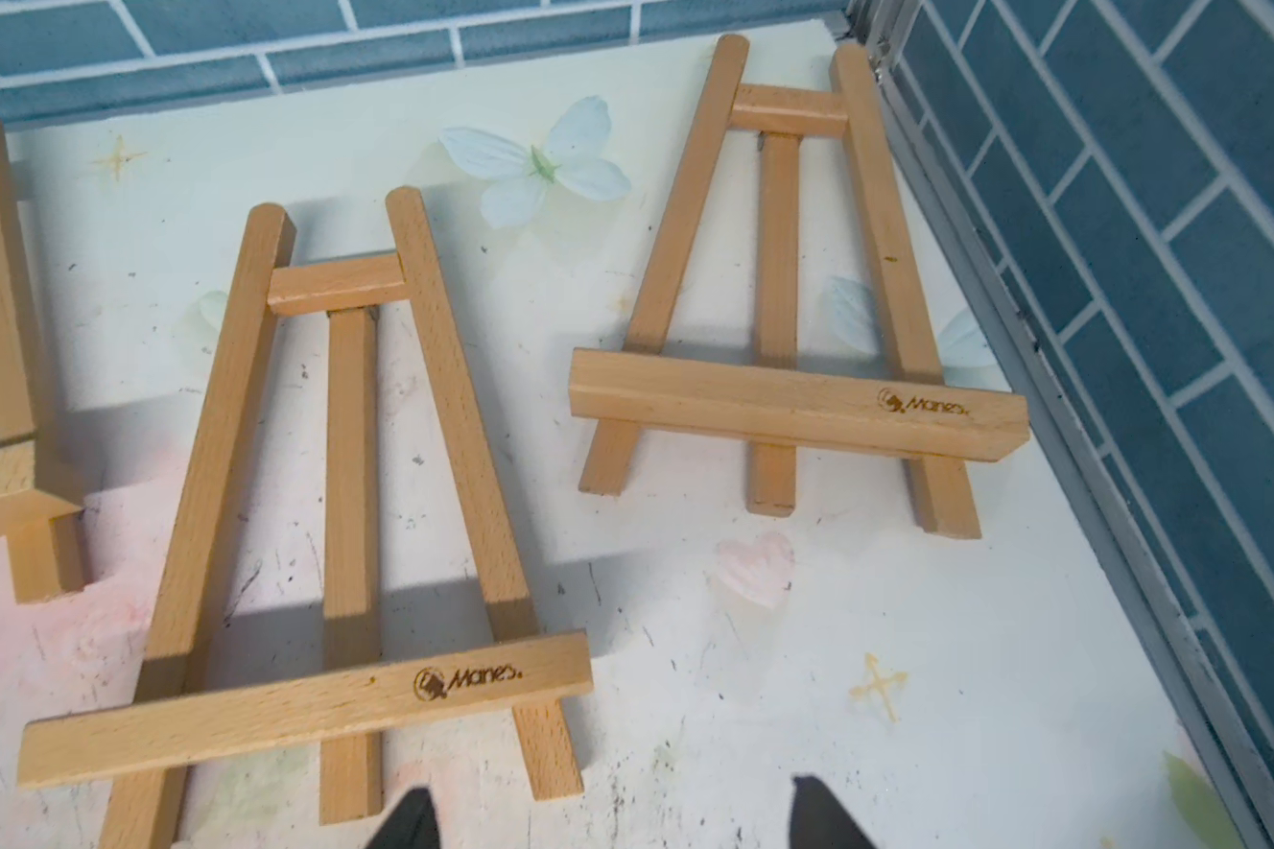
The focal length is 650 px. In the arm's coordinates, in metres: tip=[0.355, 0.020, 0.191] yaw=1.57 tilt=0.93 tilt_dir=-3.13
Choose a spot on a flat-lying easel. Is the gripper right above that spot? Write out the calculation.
Flat-lying easel: at (918, 420)
Where the gripper would land: (606, 798)
Offset right in the picture ≈ 0.131 m
Offset up in the picture ≈ 0.134 m
Picture right, in the arm's axes = (cos(yaw), sin(yaw)) = (cos(1.57), sin(1.57)) = (0.001, 1.000)
Picture up, in the arm's axes = (-sin(yaw), cos(yaw)) = (-1.000, 0.001)
Move = offset right · picture right + offset up · picture up = 0.131 · (0.001, 1.000) + 0.134 · (-1.000, 0.001) = (-0.134, 0.131) m
New position = tip + move = (0.355, 0.020) + (-0.134, 0.131) = (0.221, 0.151) m
Distance to move = √((-0.134)² + 0.131²) = 0.187 m
Lined up (within 0.02 m)? 0.187 ≥ 0.02, so no
